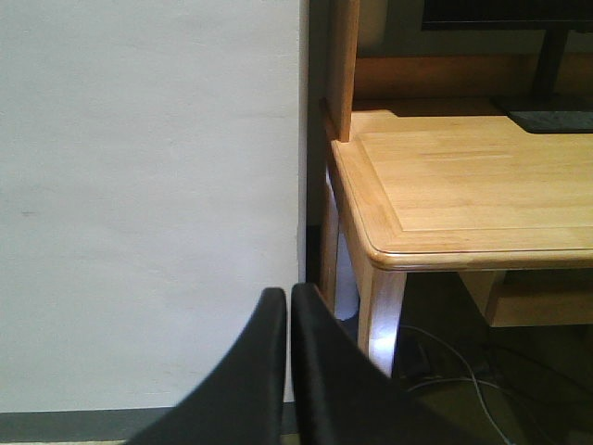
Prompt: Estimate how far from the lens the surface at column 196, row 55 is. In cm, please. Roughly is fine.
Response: ~64 centimeters

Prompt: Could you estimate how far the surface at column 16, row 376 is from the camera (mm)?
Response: ~956 millimeters

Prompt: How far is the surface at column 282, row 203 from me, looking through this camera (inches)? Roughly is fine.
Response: ~30 inches

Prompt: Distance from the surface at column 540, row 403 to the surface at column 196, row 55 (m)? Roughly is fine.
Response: ~1.06 meters

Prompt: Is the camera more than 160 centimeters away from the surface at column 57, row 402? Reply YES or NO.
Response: NO

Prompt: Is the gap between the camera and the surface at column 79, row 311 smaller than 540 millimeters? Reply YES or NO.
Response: NO

